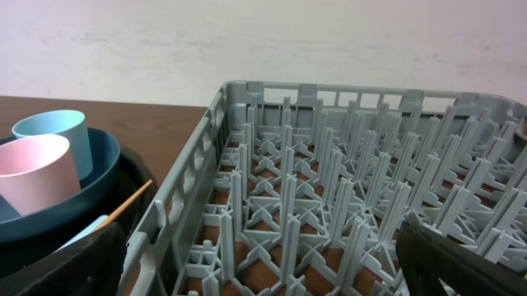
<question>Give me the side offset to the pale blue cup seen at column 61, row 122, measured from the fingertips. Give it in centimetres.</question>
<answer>left 27.3 centimeters</answer>
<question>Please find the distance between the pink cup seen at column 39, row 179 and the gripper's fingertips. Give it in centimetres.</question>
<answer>26.6 centimeters</answer>
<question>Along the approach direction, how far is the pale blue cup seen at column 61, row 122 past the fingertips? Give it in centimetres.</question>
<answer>26.7 centimeters</answer>
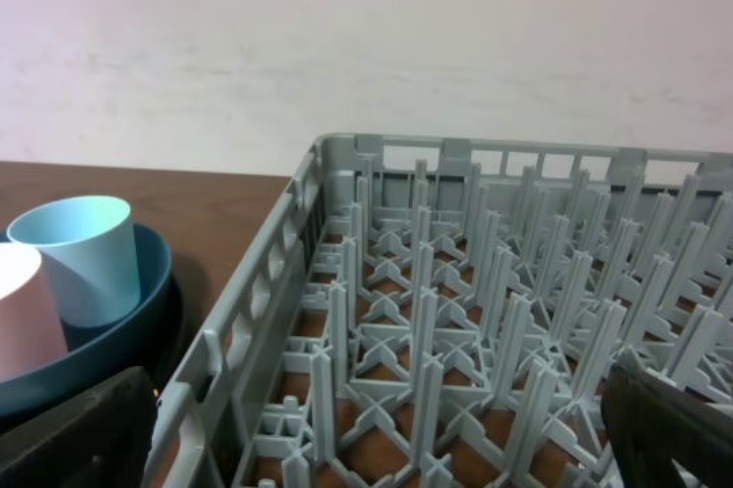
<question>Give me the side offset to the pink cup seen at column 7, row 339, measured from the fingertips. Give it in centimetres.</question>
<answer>left 20.8 centimeters</answer>
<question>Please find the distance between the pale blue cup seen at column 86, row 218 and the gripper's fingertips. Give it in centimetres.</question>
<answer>34.3 centimeters</answer>
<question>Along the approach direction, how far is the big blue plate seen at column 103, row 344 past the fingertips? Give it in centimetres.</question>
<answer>14.8 centimeters</answer>
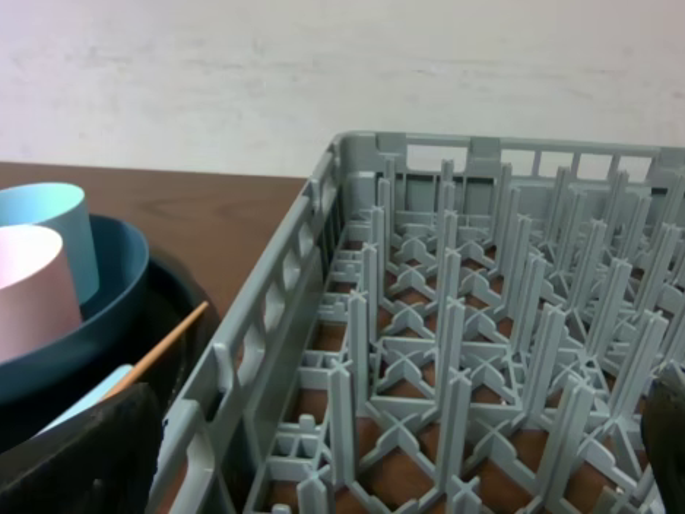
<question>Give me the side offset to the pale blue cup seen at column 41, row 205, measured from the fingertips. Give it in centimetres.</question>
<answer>left 27.7 centimeters</answer>
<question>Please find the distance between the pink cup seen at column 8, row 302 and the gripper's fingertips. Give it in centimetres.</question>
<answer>26.6 centimeters</answer>
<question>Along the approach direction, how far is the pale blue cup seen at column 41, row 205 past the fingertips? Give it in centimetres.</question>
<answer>26.7 centimeters</answer>
